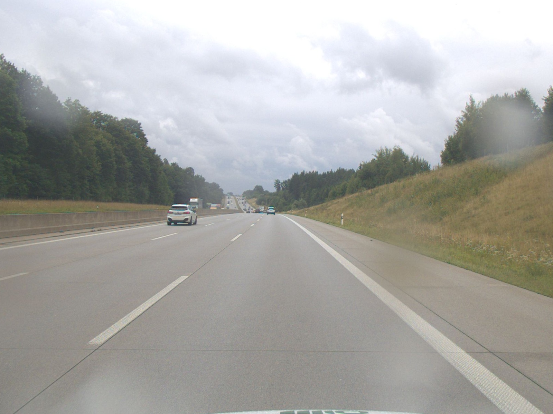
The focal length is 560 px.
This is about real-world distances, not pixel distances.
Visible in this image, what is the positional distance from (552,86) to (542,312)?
65.0m

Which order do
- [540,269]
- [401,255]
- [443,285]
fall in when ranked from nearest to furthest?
[443,285]
[540,269]
[401,255]

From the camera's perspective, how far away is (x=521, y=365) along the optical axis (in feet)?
17.9

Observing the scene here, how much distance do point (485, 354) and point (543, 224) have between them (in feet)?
59.3

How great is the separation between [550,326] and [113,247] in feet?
52.3

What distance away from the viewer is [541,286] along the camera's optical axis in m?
10.5

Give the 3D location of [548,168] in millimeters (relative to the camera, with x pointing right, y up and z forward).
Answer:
(17419, 2332, 35160)

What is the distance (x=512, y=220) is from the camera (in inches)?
987

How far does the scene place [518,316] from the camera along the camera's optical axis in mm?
7883

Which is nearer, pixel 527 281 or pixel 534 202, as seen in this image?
pixel 527 281

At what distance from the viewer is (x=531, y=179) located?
3452 cm

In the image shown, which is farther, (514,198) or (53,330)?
(514,198)

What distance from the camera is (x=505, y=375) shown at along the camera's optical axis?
506cm

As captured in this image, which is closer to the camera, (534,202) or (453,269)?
(453,269)

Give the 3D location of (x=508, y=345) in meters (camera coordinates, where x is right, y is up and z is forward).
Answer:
(2.61, -1.48, 6.18)

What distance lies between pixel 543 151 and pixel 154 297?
4187 centimetres

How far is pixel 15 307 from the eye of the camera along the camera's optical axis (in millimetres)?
8326

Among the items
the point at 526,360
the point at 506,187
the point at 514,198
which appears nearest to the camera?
the point at 526,360

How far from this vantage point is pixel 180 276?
12.1 meters

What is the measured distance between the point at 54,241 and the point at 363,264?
45.0 feet

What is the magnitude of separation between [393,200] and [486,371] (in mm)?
58556

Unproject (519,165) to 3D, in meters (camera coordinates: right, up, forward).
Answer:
(18.31, 2.96, 41.49)

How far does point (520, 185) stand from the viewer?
33.7 metres
